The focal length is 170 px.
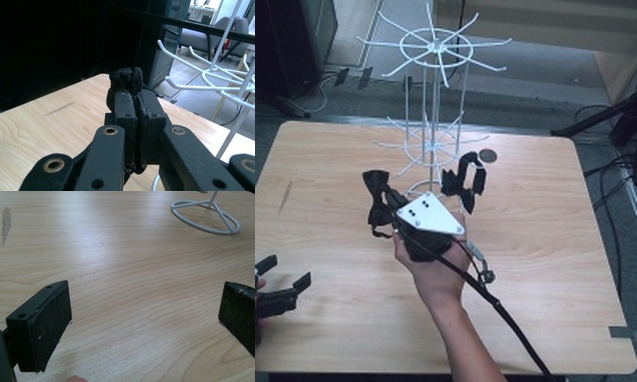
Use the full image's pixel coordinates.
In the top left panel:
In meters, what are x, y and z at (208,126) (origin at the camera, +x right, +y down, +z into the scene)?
(0.201, 0.079, 0.440)

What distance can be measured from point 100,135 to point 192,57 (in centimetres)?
337.3

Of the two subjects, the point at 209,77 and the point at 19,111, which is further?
the point at 209,77

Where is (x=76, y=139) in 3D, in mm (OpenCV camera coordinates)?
(-103, 88, 341)

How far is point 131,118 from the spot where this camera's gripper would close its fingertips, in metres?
0.035

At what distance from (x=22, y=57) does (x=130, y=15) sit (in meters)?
0.739

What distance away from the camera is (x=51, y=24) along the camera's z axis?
1.023m

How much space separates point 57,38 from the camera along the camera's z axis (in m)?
1.101

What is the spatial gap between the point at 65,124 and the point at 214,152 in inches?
12.68

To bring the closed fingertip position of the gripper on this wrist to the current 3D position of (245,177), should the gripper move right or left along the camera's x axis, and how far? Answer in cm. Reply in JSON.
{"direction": "right", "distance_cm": 3.1}

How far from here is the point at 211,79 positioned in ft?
7.761

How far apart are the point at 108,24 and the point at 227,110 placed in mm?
1395

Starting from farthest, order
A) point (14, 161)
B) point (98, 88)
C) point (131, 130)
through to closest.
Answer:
point (98, 88) → point (14, 161) → point (131, 130)

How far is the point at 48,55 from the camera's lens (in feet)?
3.595

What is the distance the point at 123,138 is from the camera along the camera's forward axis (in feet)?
0.219

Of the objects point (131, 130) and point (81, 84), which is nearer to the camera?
point (131, 130)

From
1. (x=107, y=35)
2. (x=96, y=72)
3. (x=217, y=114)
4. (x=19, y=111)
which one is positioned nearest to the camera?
(x=19, y=111)

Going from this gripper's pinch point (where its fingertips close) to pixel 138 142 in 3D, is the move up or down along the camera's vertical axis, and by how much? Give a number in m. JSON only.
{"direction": "down", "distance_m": 0.017}

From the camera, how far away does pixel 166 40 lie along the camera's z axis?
150.8 centimetres

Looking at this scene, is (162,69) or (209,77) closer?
(162,69)

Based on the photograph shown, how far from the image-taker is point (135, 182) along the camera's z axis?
28.4 cm

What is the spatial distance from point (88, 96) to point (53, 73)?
83.4 centimetres

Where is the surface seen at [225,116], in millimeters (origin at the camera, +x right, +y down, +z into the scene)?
(918, 198, 1653)

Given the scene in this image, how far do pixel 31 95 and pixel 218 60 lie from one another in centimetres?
305.0

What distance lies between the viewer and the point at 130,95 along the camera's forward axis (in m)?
0.103

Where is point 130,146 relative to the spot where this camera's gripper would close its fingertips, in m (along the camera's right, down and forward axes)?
(-0.003, 0.017, -0.032)

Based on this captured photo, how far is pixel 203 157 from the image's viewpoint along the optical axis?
0.187 feet
